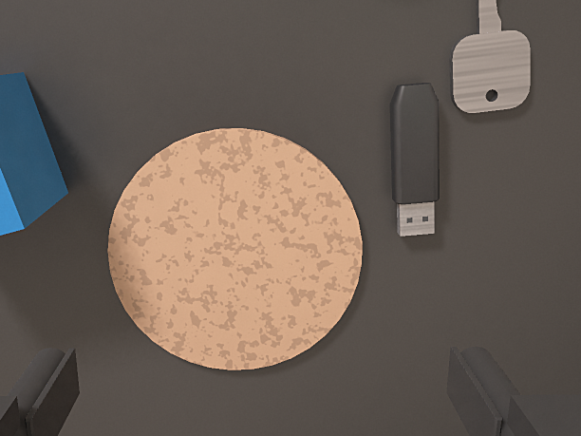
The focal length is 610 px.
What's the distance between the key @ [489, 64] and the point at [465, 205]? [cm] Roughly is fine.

5

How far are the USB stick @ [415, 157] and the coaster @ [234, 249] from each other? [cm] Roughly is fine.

7

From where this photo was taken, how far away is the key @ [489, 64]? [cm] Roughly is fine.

20

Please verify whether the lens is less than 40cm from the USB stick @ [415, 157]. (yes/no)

yes

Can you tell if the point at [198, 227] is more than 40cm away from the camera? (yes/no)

no

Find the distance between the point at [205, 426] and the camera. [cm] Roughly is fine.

24

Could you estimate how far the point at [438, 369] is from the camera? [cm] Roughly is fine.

24

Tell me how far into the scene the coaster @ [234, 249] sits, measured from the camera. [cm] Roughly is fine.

21

